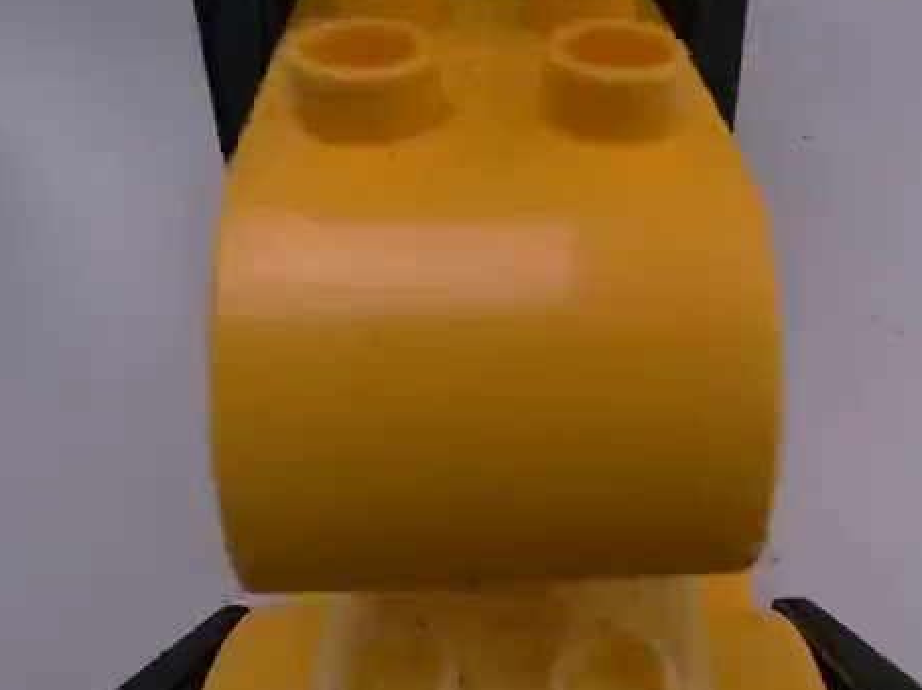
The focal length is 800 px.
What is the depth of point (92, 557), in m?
0.118
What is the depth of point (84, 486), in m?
0.126
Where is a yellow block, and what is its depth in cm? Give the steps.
Position in the image: (498, 327)
Edge pixels: (219, 273), (771, 257)
Apparent size = √((771 - 219)² + (273 - 257)²) = 552 px
True size ≈ 3.4 cm
Distance from the camera = focal length × true size / apparent size = 800 × 3.4 / 552 = 4.9 cm
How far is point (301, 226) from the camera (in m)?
0.048
